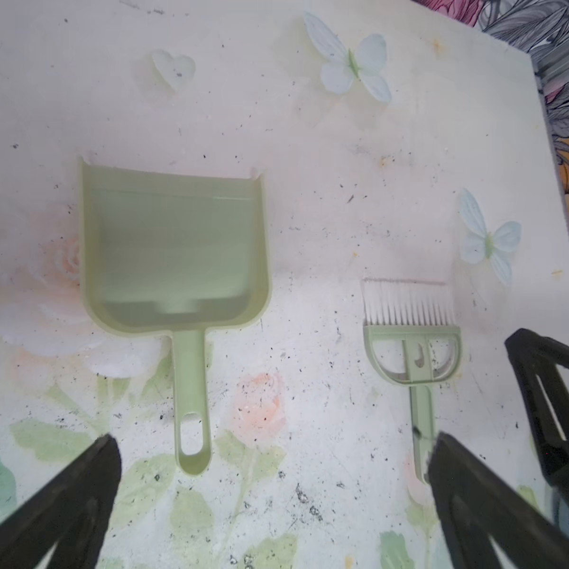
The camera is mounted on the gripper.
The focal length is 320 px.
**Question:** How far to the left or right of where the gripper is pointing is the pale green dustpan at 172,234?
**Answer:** left 7.4 cm

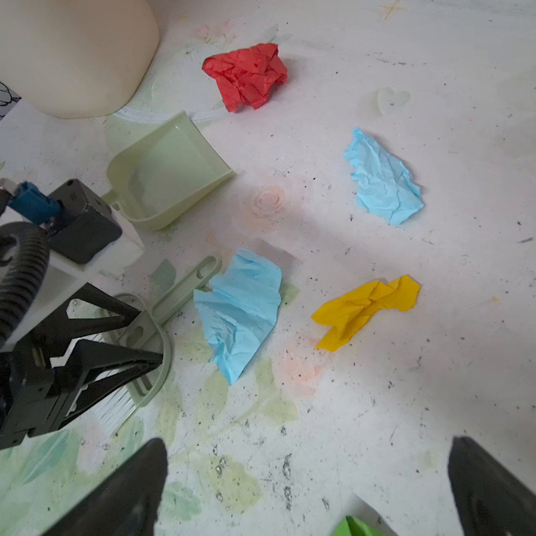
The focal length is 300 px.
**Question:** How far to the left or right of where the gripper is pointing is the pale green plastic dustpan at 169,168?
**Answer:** left 15.7 cm

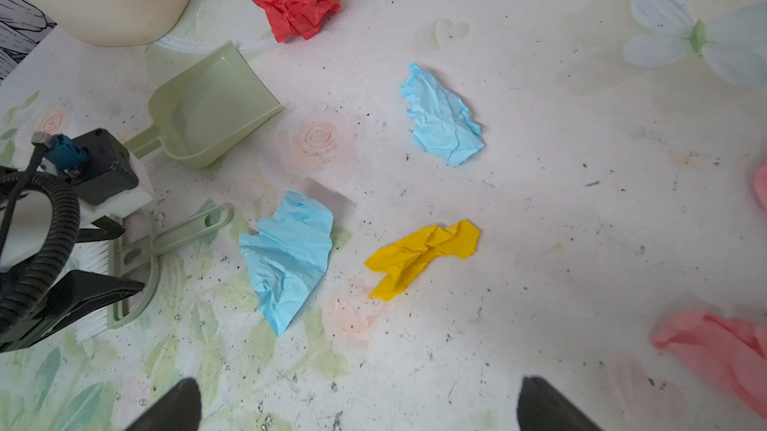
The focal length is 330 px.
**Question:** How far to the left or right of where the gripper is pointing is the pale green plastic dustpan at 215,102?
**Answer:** left 15.4 cm

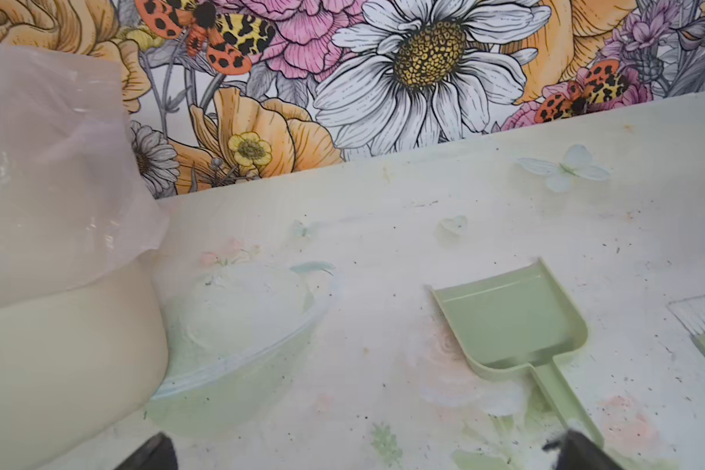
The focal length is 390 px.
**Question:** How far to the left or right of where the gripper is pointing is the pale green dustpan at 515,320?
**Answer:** right 15.3 cm

